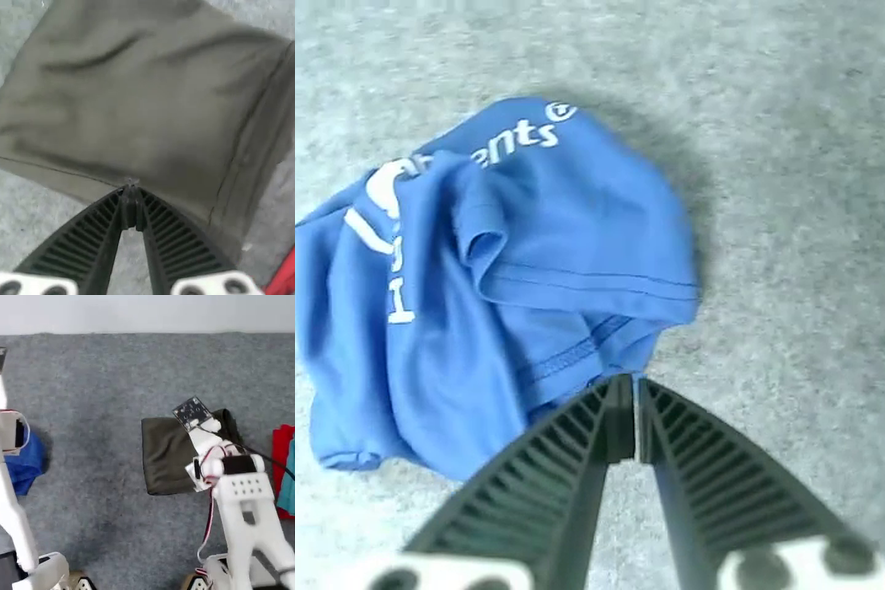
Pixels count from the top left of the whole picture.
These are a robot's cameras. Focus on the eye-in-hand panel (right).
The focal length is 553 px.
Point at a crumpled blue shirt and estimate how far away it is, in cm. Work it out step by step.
Position in the image: (495, 282)
Edges: (315, 388), (662, 176)
Apparent size = sqrt((662 - 315)^2 + (388 - 176)^2) = 407 px
Real size: about 17.8 cm
Depth = focal length * real size / apparent size = 553 * 17.8 / 407 = 24.2 cm
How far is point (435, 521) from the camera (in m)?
0.08
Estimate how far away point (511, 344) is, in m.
0.23
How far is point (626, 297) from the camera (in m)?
0.23
